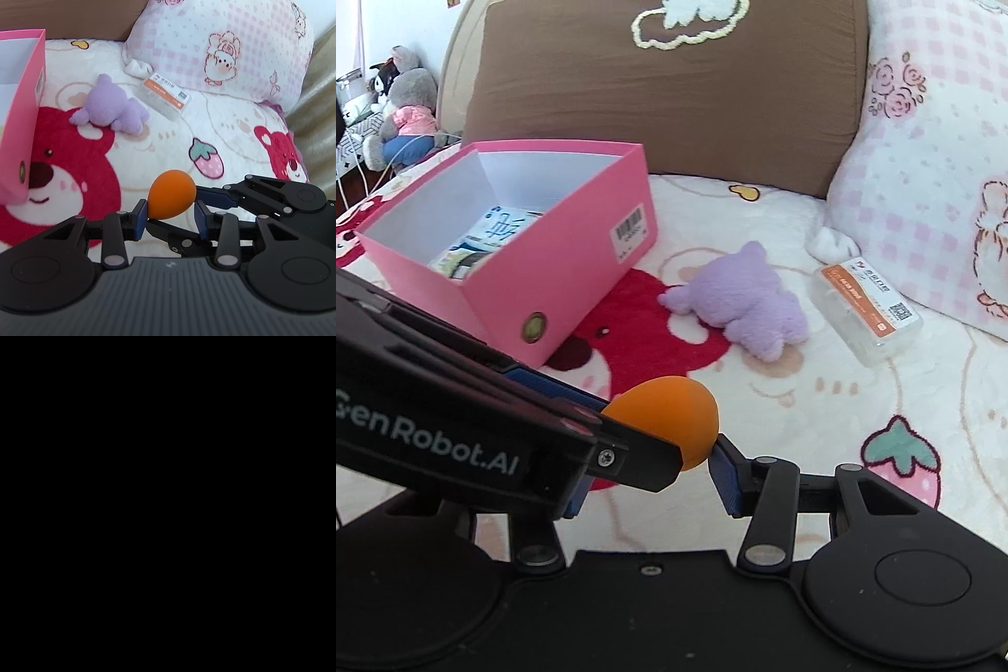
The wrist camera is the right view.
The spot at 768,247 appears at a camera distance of 31.5 centimetres.
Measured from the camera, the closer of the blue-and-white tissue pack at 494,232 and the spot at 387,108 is the blue-and-white tissue pack at 494,232.
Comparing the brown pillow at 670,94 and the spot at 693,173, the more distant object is the spot at 693,173.
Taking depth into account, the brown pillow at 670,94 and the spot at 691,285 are 22.1 centimetres apart.
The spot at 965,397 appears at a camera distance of 20.4 centimetres.
